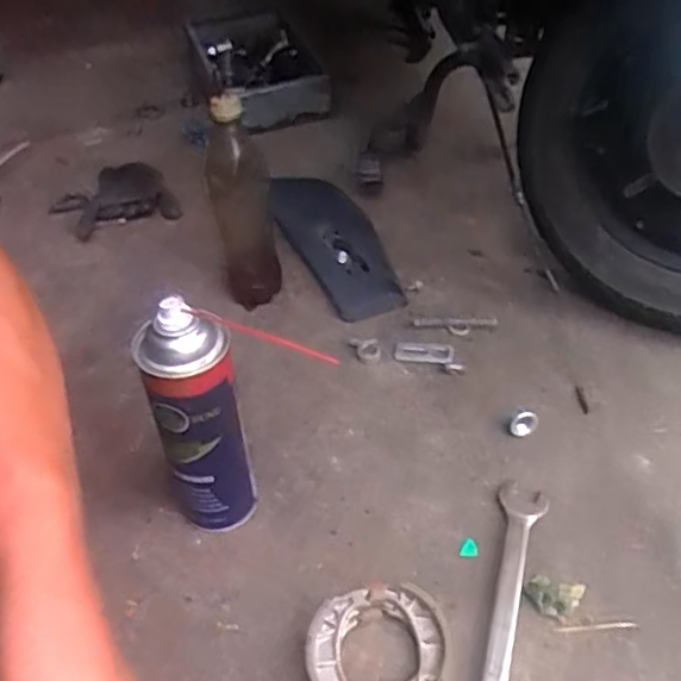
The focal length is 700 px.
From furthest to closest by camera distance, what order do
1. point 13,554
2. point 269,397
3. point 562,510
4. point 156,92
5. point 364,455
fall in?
point 156,92
point 269,397
point 364,455
point 562,510
point 13,554

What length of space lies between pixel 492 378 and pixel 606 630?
0.285 meters

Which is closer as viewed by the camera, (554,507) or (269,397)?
(554,507)

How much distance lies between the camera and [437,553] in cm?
57.7

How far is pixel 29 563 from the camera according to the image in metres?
0.277

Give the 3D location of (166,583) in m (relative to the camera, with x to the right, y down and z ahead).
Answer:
(-0.142, 0.198, 0.569)

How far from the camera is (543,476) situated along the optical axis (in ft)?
2.036

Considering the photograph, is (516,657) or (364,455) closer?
(516,657)

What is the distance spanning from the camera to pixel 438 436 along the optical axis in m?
0.665

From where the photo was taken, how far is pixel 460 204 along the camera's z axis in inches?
40.10

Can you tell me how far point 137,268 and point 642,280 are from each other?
1.994 ft

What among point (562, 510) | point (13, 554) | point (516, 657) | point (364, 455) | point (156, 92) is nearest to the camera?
point (13, 554)

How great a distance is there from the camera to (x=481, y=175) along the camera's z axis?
3.493 ft

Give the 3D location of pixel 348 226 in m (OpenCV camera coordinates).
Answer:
(0.010, -0.146, 0.900)

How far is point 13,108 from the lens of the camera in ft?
4.628

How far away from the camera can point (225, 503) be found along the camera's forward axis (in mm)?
578

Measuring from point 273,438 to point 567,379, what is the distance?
0.990 ft

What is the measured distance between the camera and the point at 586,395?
0.690 m

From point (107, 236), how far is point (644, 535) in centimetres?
76.4

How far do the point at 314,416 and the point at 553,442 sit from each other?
0.759ft

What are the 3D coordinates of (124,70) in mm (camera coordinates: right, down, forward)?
(-462, -577, 1496)

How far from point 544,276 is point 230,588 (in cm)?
51.8

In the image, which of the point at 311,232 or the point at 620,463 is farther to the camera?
the point at 311,232
